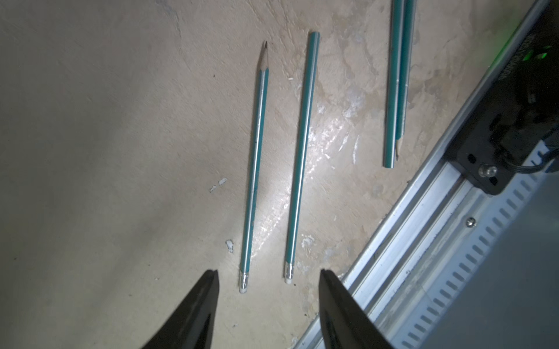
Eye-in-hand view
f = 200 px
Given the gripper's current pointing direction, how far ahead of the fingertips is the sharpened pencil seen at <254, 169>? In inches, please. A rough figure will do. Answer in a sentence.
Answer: The approach depth from the fingertips to the sharpened pencil seen at <254, 169> is about 3 inches.
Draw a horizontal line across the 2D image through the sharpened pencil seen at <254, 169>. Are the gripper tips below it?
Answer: Yes.
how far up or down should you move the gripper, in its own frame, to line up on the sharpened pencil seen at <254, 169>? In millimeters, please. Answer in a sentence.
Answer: The gripper's vertical error to the sharpened pencil seen at <254, 169>, expressed in its own frame, is 22 millimeters up.
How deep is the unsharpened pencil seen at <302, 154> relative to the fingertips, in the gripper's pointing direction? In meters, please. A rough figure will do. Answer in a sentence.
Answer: Along the gripper's pointing direction, the unsharpened pencil seen at <302, 154> lies ahead of the fingertips by 0.08 meters.
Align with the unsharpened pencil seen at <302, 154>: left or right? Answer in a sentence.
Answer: To reach the unsharpened pencil seen at <302, 154>, the hand has to go right.
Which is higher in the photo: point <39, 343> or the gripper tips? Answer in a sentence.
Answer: In the photo, the gripper tips appear higher than point <39, 343>.
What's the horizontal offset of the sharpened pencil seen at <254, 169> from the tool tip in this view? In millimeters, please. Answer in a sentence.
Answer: Laterally, the sharpened pencil seen at <254, 169> lies away from the gripper tips by 14 millimeters left.
